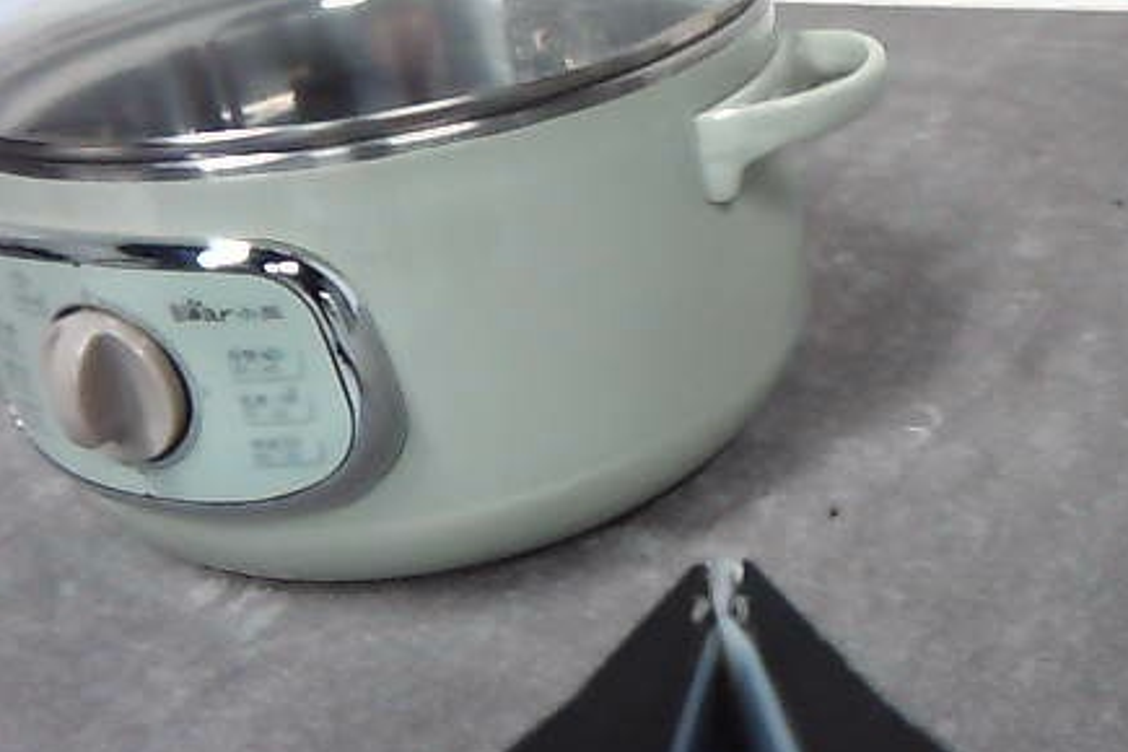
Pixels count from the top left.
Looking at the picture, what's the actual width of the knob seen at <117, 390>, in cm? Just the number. 3.9
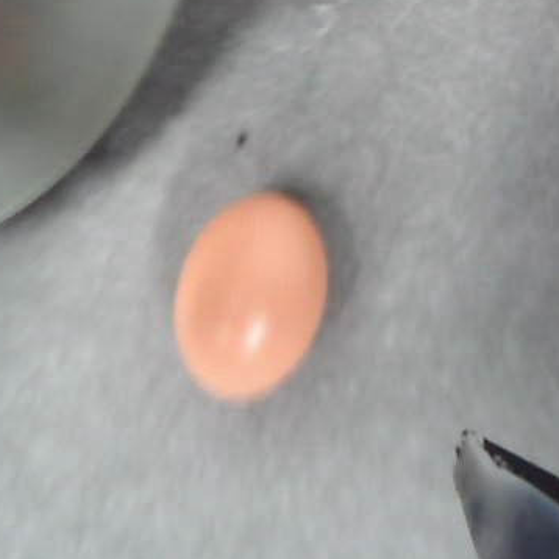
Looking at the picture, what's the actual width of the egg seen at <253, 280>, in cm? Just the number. 4.3
